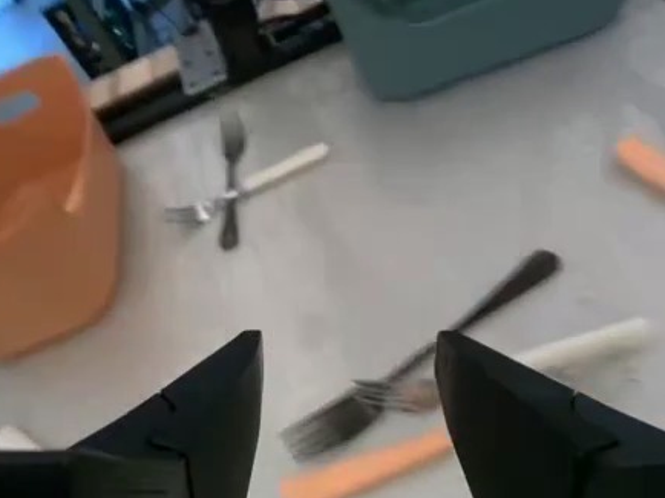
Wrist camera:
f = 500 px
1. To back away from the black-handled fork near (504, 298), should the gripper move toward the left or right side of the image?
Left.
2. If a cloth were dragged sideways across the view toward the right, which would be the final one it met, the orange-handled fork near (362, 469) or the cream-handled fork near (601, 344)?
The cream-handled fork.
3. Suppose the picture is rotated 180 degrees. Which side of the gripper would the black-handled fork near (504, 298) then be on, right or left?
Left.
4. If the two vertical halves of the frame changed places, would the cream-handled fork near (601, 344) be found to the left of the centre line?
Yes.
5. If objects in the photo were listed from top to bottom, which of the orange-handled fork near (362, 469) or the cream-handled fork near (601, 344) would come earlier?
The cream-handled fork.
